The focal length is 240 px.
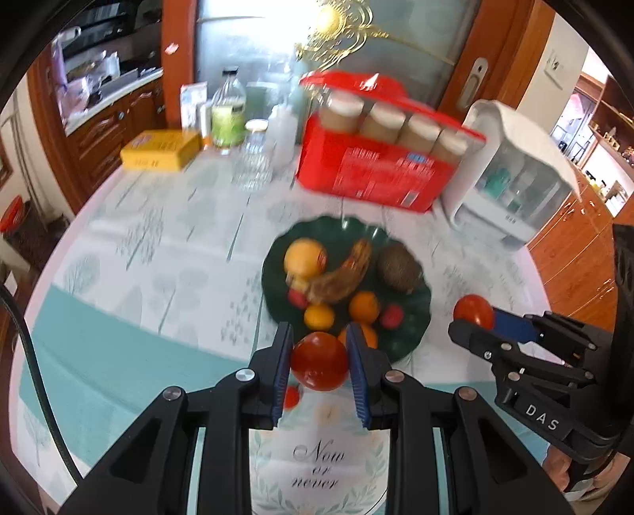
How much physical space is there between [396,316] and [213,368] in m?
0.235

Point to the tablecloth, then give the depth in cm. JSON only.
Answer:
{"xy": [119, 357], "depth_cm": 22.2}

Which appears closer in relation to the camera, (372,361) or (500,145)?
(372,361)

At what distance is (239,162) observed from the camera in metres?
0.404

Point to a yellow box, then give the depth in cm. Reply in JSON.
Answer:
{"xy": [160, 151], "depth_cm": 38.9}

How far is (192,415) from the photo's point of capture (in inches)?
2.37

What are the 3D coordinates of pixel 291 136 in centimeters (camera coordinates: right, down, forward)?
(-4.9, -26.4, 43.7)

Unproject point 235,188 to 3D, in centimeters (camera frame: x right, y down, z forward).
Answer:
(-14.9, -14.8, 42.1)

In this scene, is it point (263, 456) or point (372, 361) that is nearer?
point (372, 361)

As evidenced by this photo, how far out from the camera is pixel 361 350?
3.72 inches

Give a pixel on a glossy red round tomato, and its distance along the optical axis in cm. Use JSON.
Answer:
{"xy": [319, 361], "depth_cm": 10.4}

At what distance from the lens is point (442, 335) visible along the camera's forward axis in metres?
0.329

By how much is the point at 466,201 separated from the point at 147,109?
6.051 ft

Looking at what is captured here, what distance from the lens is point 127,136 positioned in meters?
1.005

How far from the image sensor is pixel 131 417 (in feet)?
0.610

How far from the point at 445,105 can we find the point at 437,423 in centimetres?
62.8

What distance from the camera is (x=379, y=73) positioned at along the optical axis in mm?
406

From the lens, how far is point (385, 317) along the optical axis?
0.300 meters

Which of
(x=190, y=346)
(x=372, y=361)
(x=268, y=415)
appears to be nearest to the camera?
(x=268, y=415)

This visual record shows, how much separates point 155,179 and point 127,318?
0.308m
